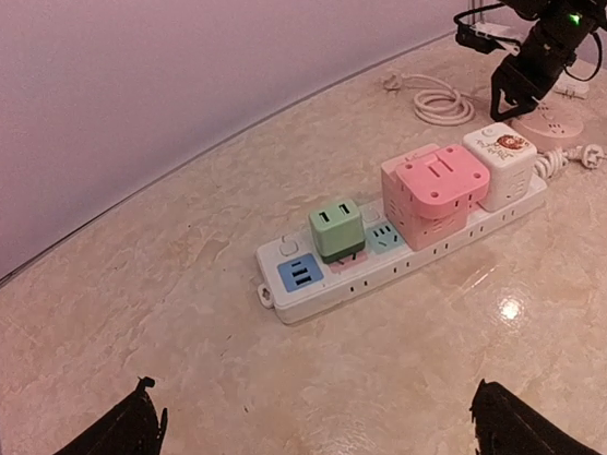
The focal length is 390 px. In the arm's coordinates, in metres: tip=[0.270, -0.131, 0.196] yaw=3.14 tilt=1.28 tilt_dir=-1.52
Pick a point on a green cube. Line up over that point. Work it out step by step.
Green cube: pixel (336, 225)
Spot straight below the gripper: below the image
Gap right in the image ~ 0.001 m
Gap up in the image ~ 0.188 m
Image right, in the arm's axes = (cos(yaw), sin(yaw)) = (cos(3.14), sin(3.14)) = (-1.000, 0.002)
Image up, in the arm's axes = (-sin(yaw), cos(yaw)) = (-0.002, -1.000)
Move = gap right * image right + gap up * image up = 0.001 * (-1.000, 0.002) + 0.188 * (-0.002, -1.000) = (-0.001, -0.188) m
Goal = tip + move = (0.270, -0.131) + (-0.001, -0.188) = (0.269, -0.319) m
Distance to move = sqrt((-0.001)**2 + (-0.188)**2) = 0.188 m
Lined up already (within 0.02 m)? 0.188 >= 0.02, so no
